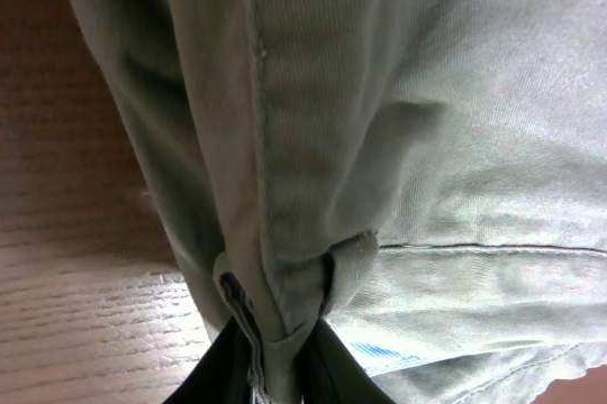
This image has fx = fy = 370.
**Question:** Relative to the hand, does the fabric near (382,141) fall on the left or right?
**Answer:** right

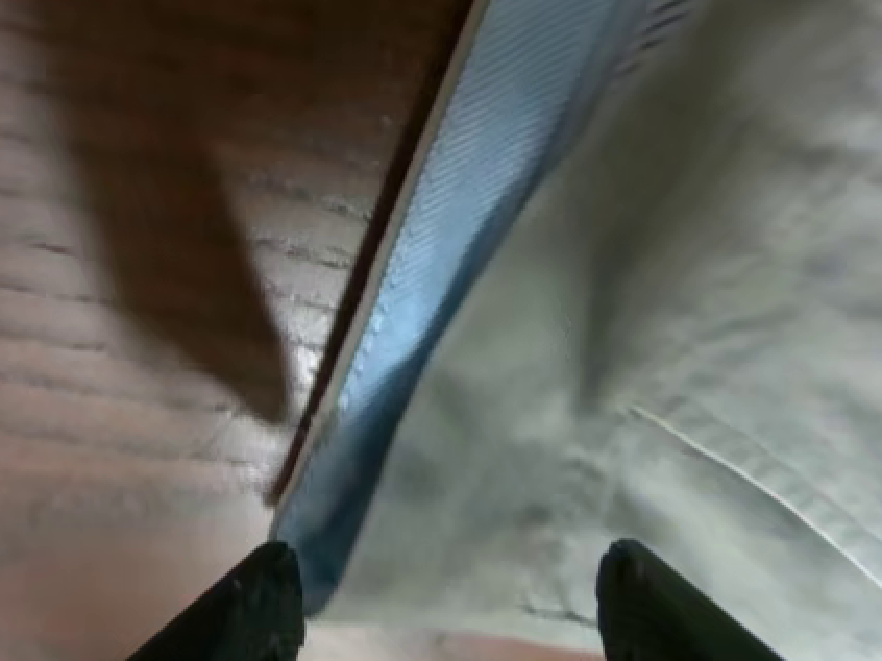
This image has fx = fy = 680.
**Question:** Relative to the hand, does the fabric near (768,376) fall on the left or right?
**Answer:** right

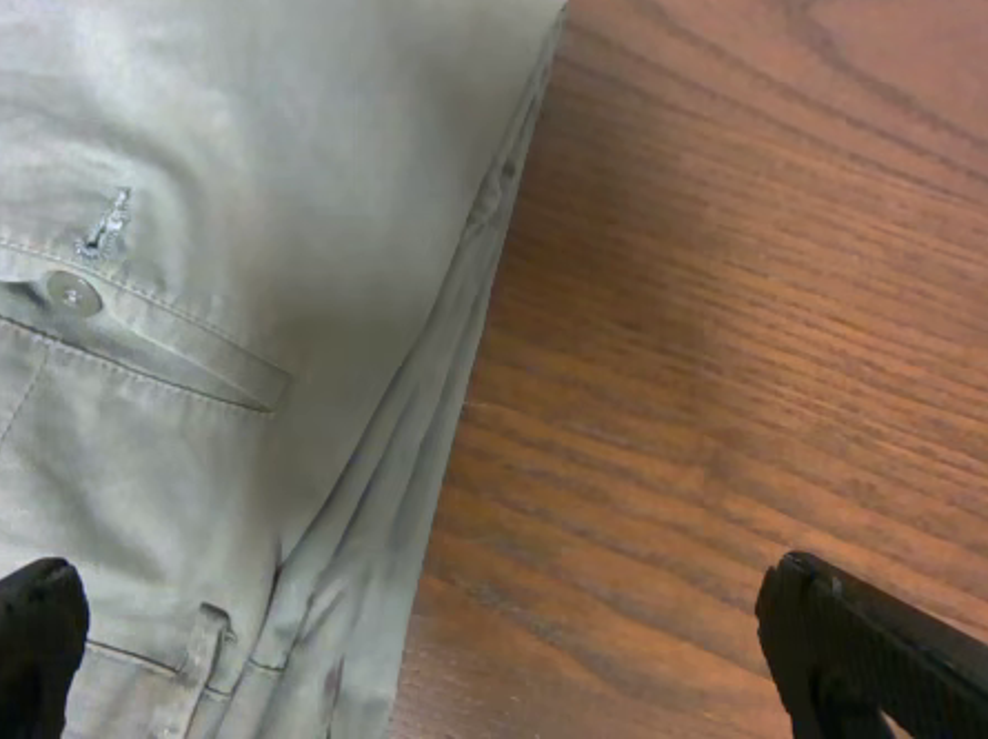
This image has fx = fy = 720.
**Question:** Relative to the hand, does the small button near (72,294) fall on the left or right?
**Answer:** left

